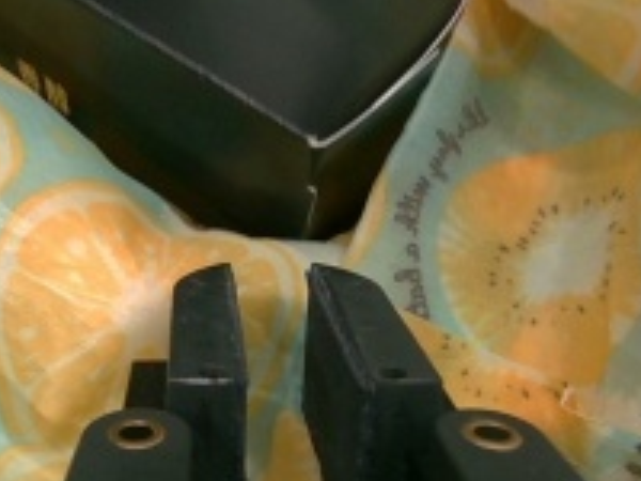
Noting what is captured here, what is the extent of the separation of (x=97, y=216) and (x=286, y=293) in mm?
28

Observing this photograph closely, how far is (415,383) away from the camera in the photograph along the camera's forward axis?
0.07 meters

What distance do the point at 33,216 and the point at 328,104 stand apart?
0.176 feet

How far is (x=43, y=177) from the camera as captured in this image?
3.70 inches

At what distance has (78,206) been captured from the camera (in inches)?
3.64

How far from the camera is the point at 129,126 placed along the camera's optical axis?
0.14 m

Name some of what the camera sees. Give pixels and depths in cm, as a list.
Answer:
- box [174,52]: 12.0 cm
- cloth [62,293]: 8.6 cm

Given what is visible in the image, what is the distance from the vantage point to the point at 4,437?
8.1 centimetres

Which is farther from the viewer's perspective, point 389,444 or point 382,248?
point 382,248

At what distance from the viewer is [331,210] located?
0.11m

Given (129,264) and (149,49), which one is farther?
(149,49)

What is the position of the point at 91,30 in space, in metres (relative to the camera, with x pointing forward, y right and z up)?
(0.125, -0.042, 0.039)

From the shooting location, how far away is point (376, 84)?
125 millimetres

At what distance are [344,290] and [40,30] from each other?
82 millimetres

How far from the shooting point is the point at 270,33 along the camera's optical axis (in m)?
0.13

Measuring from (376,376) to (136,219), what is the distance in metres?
0.04

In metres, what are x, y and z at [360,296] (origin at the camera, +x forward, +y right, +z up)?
(0.091, 0.005, -0.007)

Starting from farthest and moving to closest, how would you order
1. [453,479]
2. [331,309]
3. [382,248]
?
[382,248], [331,309], [453,479]
